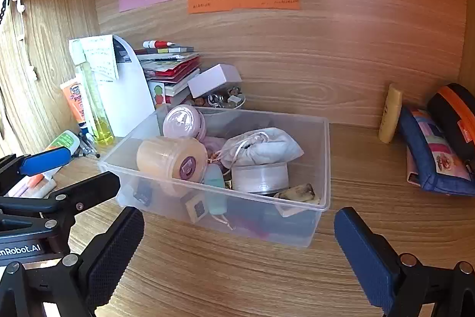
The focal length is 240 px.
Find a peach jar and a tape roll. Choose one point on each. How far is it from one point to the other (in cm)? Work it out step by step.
Peach jar: pixel (165, 160), depth: about 24.0 cm
Tape roll: pixel (260, 175), depth: about 25.0 cm
Difference in the image plane: about 10.1 cm
Depth difference = 25.0 - 24.0 = 1.0 cm
Distance = sqrt(difference in the image plane^2 + depth difference^2) = sqrt(10.1^2 + 1.0^2) = 10.1 cm
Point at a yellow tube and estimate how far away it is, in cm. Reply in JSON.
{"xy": [391, 112], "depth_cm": 32.9}
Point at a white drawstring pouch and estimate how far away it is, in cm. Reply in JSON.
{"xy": [260, 147], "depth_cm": 27.3}
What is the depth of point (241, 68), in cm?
43.3
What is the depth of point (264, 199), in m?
0.197
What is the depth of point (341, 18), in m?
0.324
